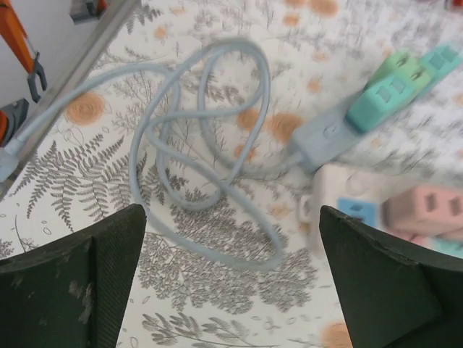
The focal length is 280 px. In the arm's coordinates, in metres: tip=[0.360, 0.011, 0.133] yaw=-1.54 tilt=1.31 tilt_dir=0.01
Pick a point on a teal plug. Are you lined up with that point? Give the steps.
Teal plug: at (443, 59)
Where the gripper would land if lowered vertically: (219, 250)
Offset right in the picture ≈ 0.198 m
Offset up in the picture ≈ 0.162 m
Picture right, in the arm's axes = (cos(yaw), sin(yaw)) = (cos(-1.54), sin(-1.54)) = (0.031, -1.000)
Picture up, in the arm's axes = (-sin(yaw), cos(yaw)) = (1.000, 0.031)
Move = offset right · picture right + offset up · picture up = 0.198 · (0.031, -1.000) + 0.162 · (1.000, 0.031) = (0.168, -0.193) m
Goal = tip + move = (0.360, 0.011) + (0.168, -0.193) = (0.528, -0.182) m
Distance to move = √(0.168² + (-0.193)²) = 0.256 m
Lined up (within 0.02 m)? 0.256 ≥ 0.02, so no
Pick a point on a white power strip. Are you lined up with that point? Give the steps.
White power strip: at (357, 192)
Where the gripper would land if lowered vertically: (219, 250)
Offset right in the picture ≈ 0.119 m
Offset up in the picture ≈ 0.046 m
Picture right, in the arm's axes = (cos(yaw), sin(yaw)) = (cos(-1.54), sin(-1.54)) = (0.031, -1.000)
Picture up, in the arm's axes = (-sin(yaw), cos(yaw)) = (1.000, 0.031)
Move = offset right · picture right + offset up · picture up = 0.119 · (0.031, -1.000) + 0.046 · (1.000, 0.031) = (0.050, -0.118) m
Goal = tip + move = (0.360, 0.011) + (0.050, -0.118) = (0.410, -0.107) m
Distance to move = √(0.050² + (-0.118)²) = 0.128 m
Lined up (within 0.02 m)? 0.128 ≥ 0.02, so no
